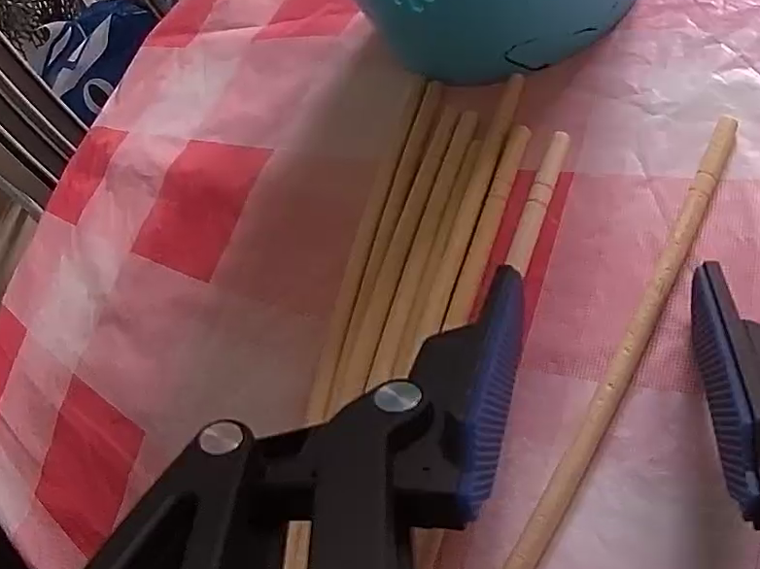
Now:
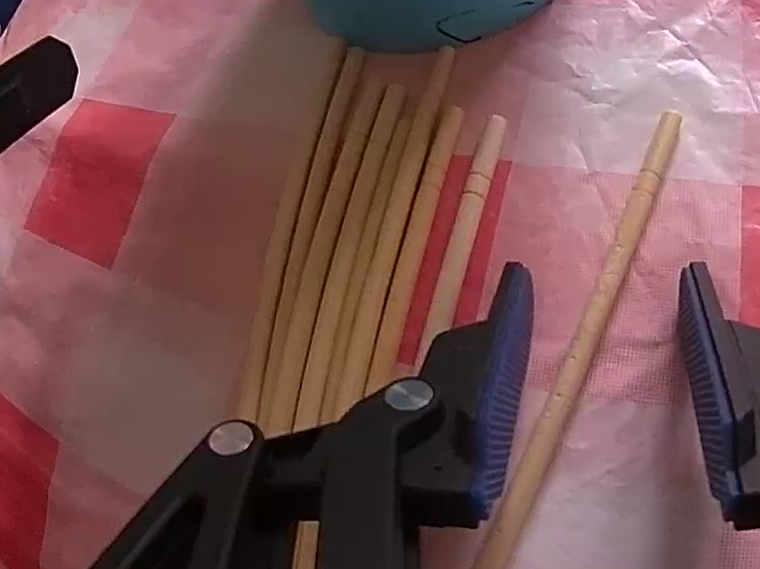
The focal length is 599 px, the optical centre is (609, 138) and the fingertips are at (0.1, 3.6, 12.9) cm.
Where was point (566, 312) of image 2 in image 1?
[619, 308]
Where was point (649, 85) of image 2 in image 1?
[705, 95]
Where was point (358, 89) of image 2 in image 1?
[435, 118]
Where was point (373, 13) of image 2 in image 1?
[447, 48]
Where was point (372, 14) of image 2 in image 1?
[446, 49]
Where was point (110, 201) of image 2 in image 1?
[211, 226]
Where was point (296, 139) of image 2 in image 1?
[379, 165]
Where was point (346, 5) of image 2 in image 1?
[422, 43]
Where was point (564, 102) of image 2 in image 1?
[624, 116]
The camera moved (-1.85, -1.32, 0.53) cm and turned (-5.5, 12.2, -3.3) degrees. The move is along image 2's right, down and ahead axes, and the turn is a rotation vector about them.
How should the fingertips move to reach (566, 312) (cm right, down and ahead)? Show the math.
Same point in image 1: (619, 308)
Lens distortion: small
Corrected for the turn = (619, 308) rotated by (5.5, -12.2, 3.3) degrees = (483, 247)
Parallax in x = 483 - 566 = -83 px
Pixels from centre = 483 - 609 = -126 px
Depth = (focal length · move right - pixels from centre · move ahead) / parallax = (599 · (-1.85) - (-126) · 0.53) / (-83) = (-1108.15 - (-66.78)) / (-83) = -1041.37 / (-83) = 12.5 cm
Right of the camera ≈ -0.9 cm
Down from the camera ≈ 3.8 cm
From the fingertips = (right, down, depth) - fingertips = (-0.9, 3.8, 12.5) - (0.1, 3.6, 12.9) = (-1.0, 0.2, -0.4) cm
Would closing now pinch that exact spot? yes
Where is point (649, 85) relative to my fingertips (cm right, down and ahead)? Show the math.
Same point in image 1: (705, 95)
Lens distortion: small
Corrected for the turn = (705, 95) rotated by (5.5, -12.2, 3.3) degrees = (581, 39)
Parallax in x = 581 - 649 = -68 px
Pixels from centre = 581 - 609 = -28 px
Depth = (focal length · move right - pixels from centre · move ahead) / parallax = (599 · (-1.85) - (-28) · 0.53) / (-68) = (-1108.15 - (-14.84)) / (-68) = -1093.31 / (-68) = 16.1 cm
Right of the camera = (x - centre x) · depth / focal length = (649 - 609) · 16.1 / 599 = 1.1 cm
Down from the camera = (y - centre y) · depth / focal length = (85 - 138) · 16.1 / 599 = -1.4 cm
From the fingertips = (right, down, depth) - fingertips = (1.1, -1.4, 16.1) - (0.1, 3.6, 12.9) = (1.0, -5.0, 3.2) cm
Would closing now pinch that exact spot? no
